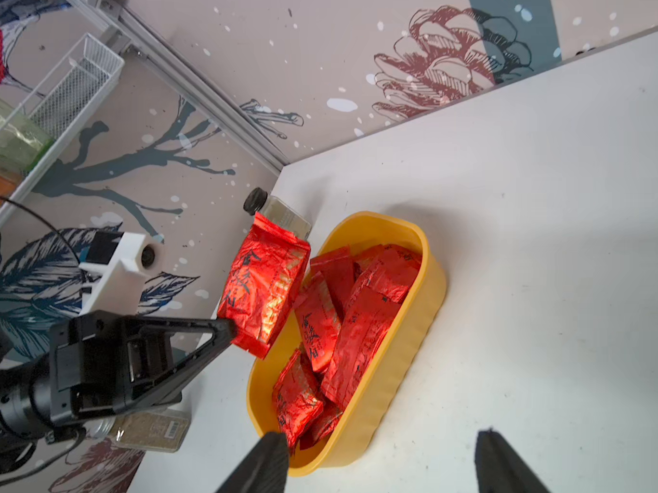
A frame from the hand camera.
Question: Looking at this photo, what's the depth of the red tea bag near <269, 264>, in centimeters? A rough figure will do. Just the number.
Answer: 26

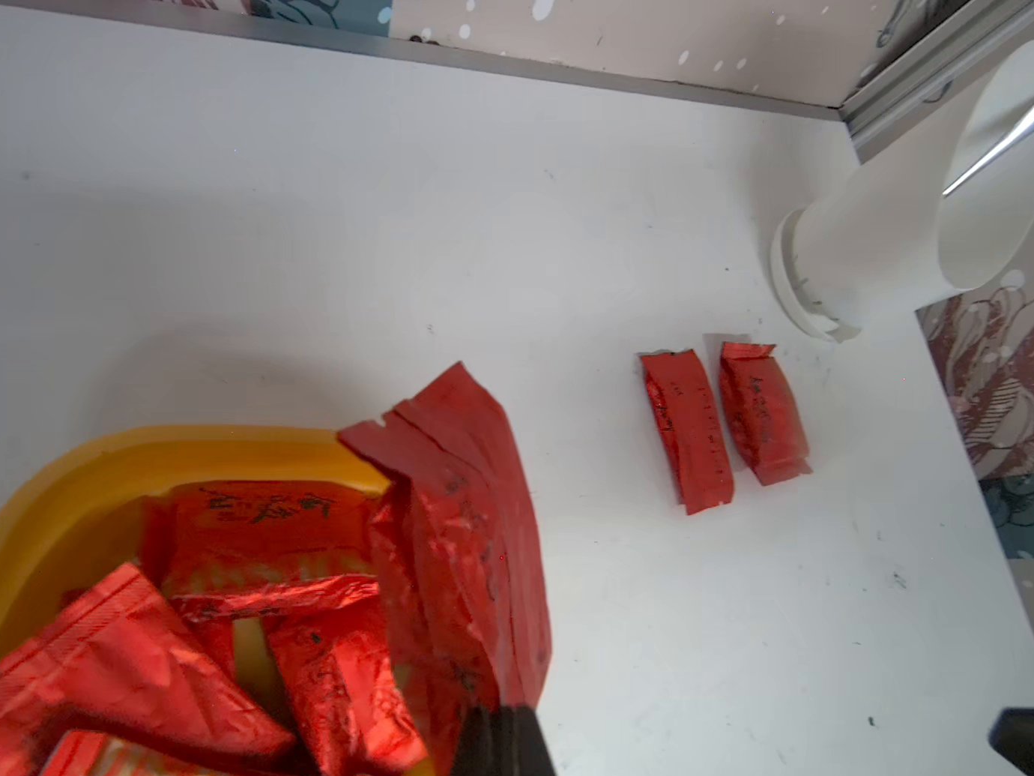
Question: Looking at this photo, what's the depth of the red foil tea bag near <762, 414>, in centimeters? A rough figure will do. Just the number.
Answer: 37

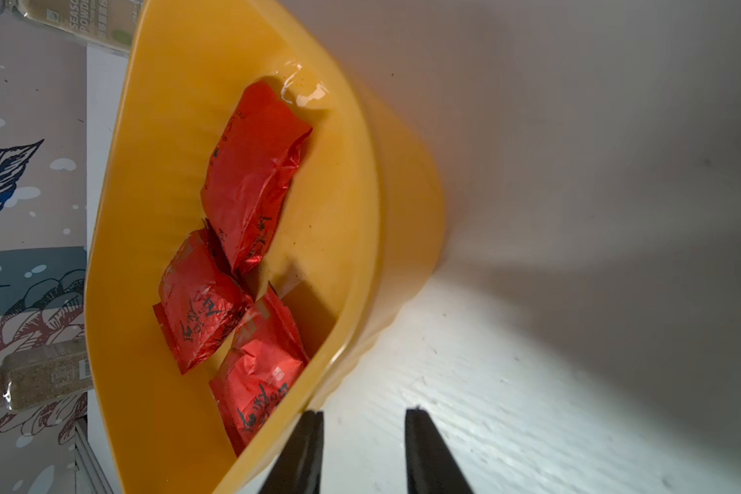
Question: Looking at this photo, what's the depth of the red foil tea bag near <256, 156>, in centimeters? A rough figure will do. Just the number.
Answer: 16

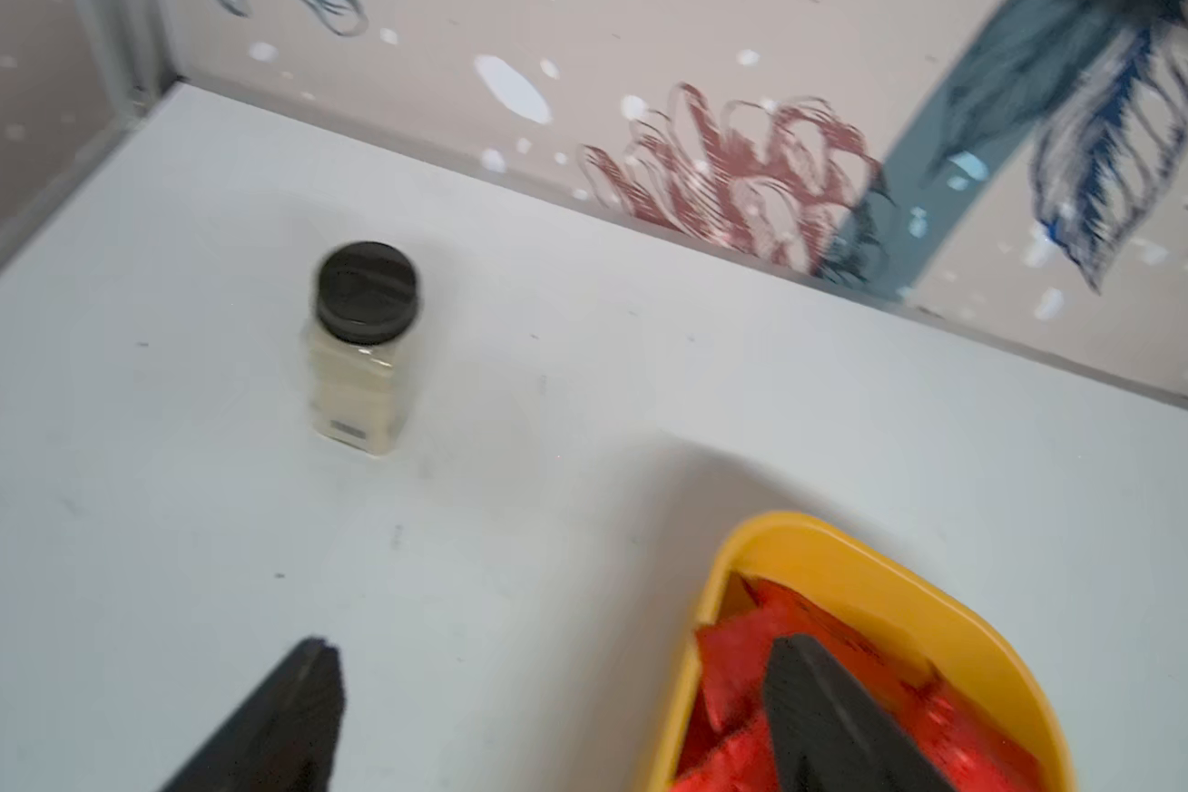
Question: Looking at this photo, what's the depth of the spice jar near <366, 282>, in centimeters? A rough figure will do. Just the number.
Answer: 25

